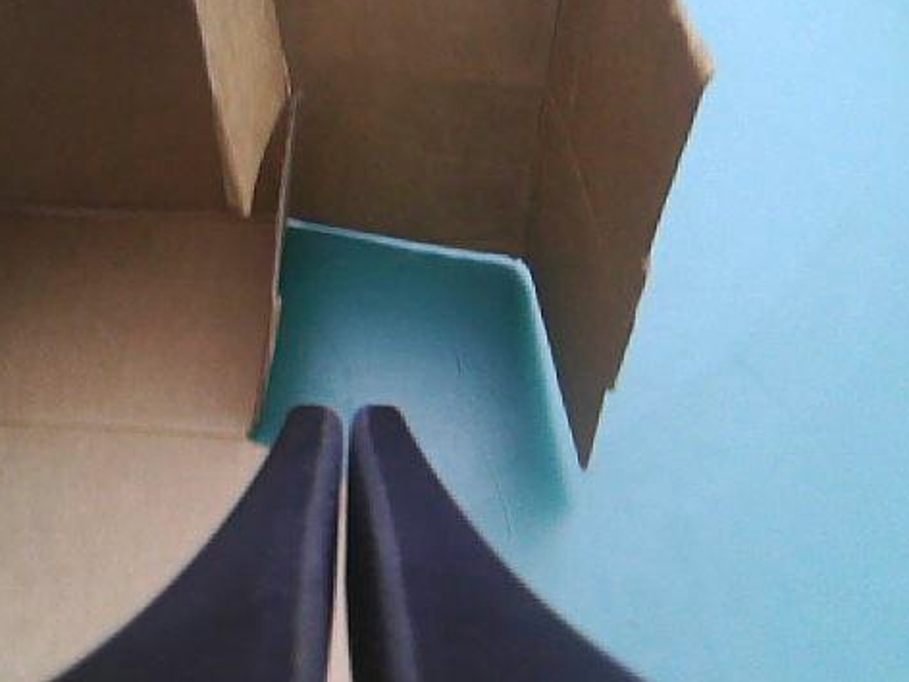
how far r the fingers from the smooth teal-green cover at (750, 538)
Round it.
28 centimetres
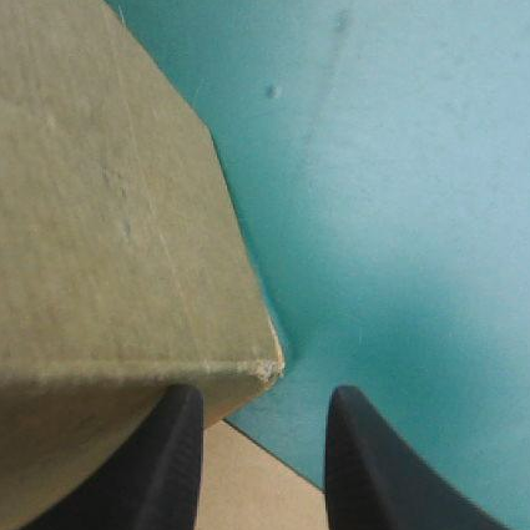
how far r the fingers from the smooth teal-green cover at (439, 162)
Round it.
15 centimetres
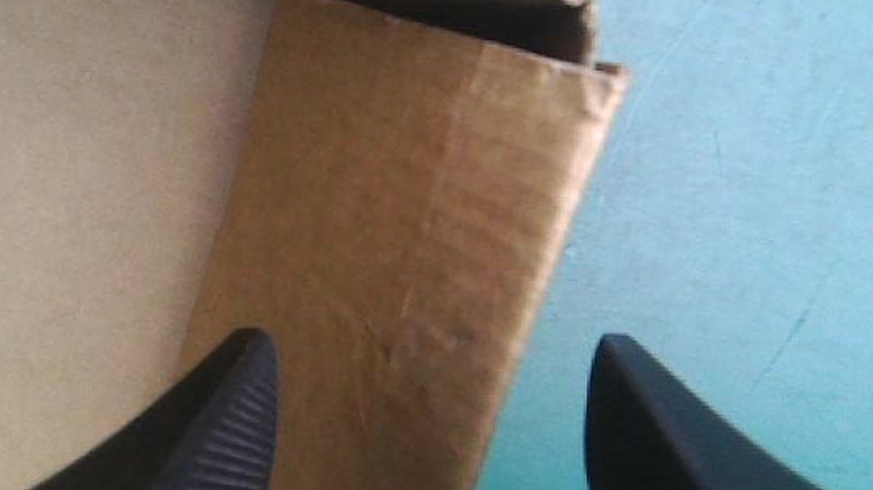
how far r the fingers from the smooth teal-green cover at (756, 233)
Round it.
13 centimetres
